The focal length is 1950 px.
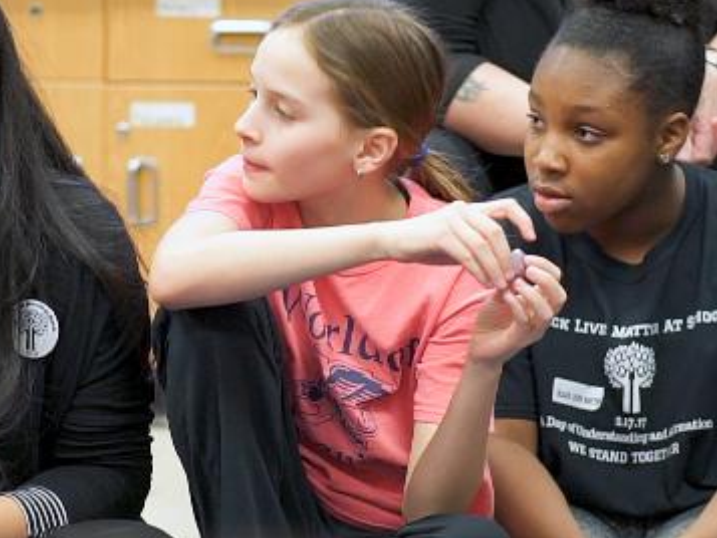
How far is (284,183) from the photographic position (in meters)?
1.91

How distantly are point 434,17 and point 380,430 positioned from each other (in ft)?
2.51

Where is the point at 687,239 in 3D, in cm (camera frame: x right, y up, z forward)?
(35, 3, 209)

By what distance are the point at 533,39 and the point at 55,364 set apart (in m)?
0.88

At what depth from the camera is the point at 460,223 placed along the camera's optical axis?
5.63ft

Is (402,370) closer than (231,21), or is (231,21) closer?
(402,370)

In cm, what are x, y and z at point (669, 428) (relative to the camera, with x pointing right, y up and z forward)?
(33, -17, 205)

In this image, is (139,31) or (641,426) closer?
(641,426)

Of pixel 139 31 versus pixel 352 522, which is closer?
pixel 352 522

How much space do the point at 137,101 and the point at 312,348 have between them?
6.79 feet

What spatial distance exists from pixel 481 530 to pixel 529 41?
943mm

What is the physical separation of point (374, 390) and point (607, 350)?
0.28 m

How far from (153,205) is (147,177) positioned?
6 centimetres

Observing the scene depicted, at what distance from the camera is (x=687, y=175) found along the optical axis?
2144 millimetres

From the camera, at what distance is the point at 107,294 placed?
1.97m

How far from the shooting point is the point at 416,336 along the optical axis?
1.92 metres

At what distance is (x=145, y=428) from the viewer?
2.02 meters

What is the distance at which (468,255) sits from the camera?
67.2 inches

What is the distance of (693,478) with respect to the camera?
6.78 feet

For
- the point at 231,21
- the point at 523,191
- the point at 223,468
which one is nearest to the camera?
the point at 223,468

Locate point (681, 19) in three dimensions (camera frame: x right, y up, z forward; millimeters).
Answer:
(350, 270, 2126)

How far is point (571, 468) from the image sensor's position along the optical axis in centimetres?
206

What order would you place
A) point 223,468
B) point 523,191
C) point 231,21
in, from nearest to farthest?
1. point 223,468
2. point 523,191
3. point 231,21
